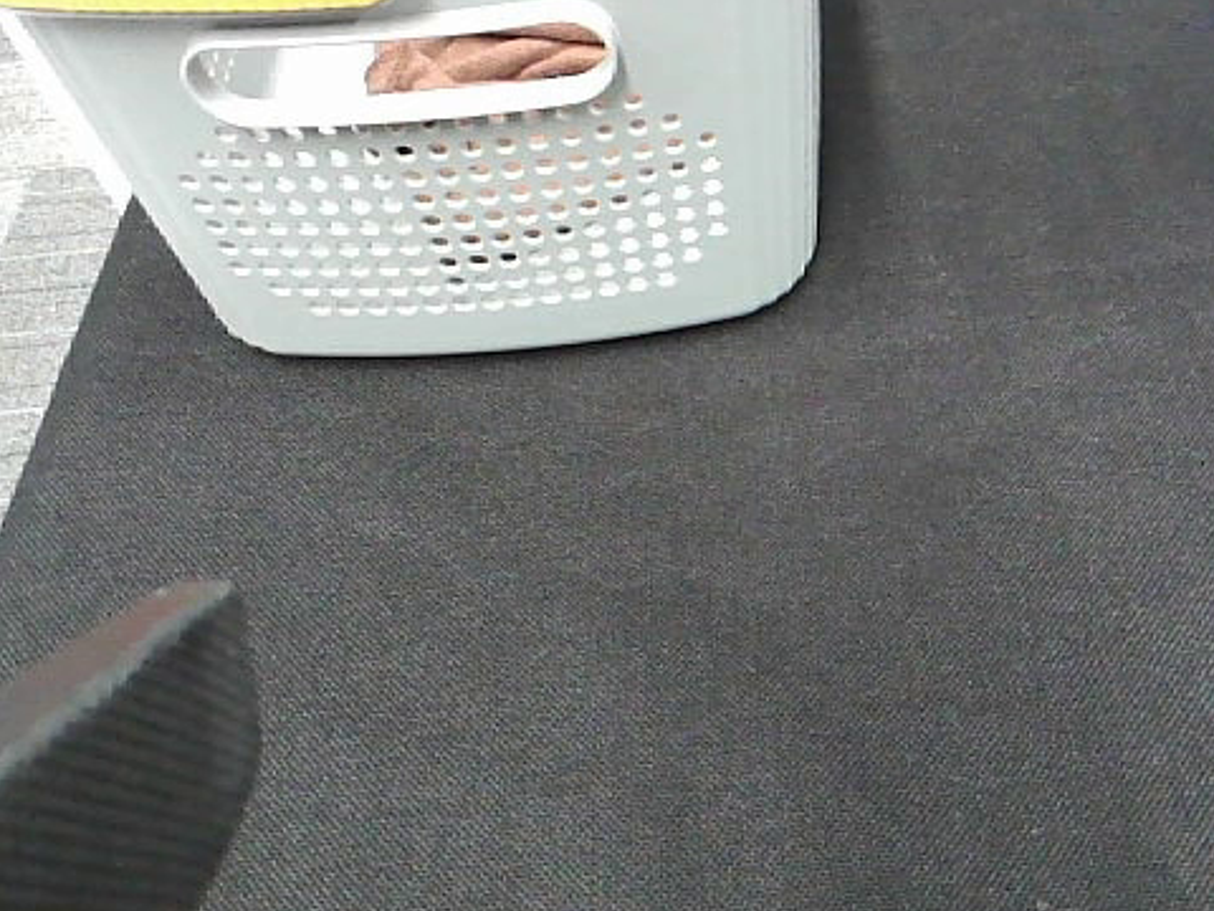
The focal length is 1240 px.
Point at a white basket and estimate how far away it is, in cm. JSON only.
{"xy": [631, 196], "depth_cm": 37.7}
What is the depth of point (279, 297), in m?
0.408
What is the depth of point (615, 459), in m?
0.404
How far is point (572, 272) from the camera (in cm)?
40.0
